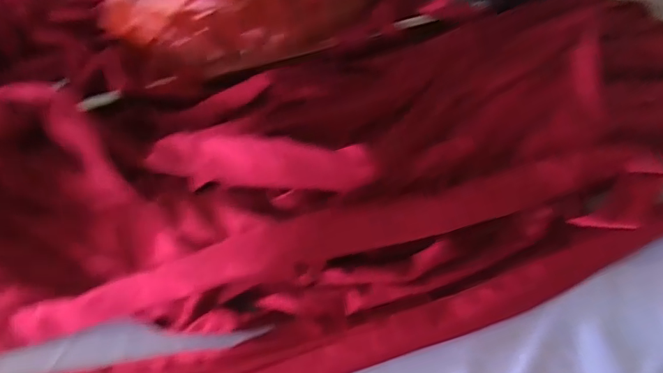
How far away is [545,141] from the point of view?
39.2 centimetres

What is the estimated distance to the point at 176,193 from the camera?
14.15 inches

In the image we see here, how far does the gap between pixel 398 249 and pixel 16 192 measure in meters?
0.309

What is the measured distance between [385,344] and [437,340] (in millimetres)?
37

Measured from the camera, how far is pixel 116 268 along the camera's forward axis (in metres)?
0.372

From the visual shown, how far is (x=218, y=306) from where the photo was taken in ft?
1.152

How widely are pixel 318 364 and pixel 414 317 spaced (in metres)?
0.074

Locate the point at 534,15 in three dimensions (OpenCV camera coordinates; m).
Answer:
(0.220, -0.185, 0.507)

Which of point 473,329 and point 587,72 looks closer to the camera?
point 473,329

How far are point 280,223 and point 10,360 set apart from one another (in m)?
0.237

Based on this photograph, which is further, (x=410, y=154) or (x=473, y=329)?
(x=410, y=154)

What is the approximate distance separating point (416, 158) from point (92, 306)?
272 mm

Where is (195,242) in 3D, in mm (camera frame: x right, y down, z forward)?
(-97, 40, 334)

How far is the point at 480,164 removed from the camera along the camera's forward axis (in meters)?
0.384

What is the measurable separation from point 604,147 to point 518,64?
116 mm

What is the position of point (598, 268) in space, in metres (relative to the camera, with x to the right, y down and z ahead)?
(0.212, 0.065, 0.370)

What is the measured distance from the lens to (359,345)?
325 mm

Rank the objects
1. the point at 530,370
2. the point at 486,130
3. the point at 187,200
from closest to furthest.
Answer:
1. the point at 530,370
2. the point at 187,200
3. the point at 486,130

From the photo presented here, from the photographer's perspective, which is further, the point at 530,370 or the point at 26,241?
the point at 26,241

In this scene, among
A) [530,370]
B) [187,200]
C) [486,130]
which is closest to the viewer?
[530,370]

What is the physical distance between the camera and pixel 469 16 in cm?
53.2

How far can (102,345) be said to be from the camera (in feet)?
1.205

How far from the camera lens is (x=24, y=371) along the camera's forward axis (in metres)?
0.349
